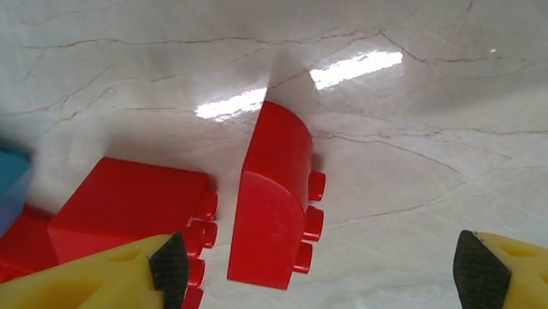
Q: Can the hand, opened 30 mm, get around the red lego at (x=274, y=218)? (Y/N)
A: Y
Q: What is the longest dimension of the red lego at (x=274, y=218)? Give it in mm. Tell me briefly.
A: I make the red lego at (x=274, y=218) about 53 mm.
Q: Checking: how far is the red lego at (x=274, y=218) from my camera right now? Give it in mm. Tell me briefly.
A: I'd estimate 104 mm.
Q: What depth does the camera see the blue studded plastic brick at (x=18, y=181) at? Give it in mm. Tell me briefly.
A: It's about 131 mm away.
